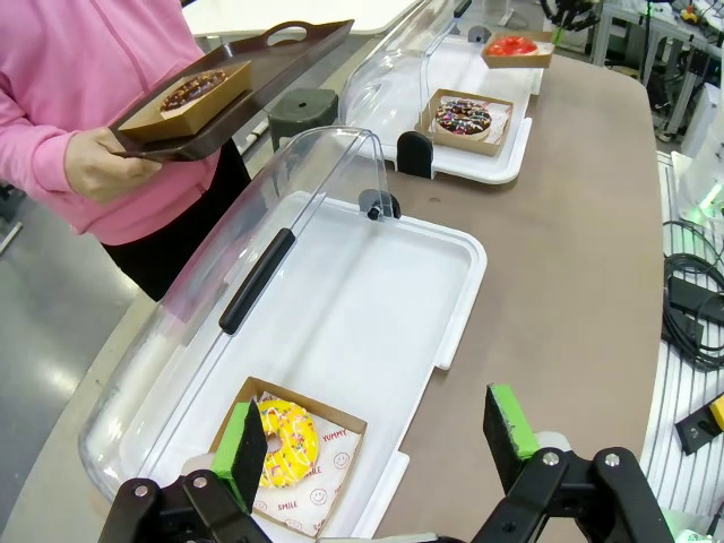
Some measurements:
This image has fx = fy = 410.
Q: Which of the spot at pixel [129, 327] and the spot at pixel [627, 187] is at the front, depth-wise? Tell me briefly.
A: The spot at pixel [627, 187] is nearer the lens.
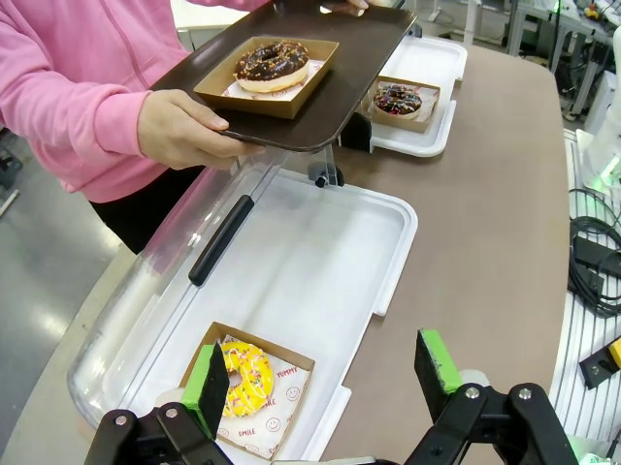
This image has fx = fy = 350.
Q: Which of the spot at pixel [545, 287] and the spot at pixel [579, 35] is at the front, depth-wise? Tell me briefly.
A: The spot at pixel [545, 287] is nearer the lens.
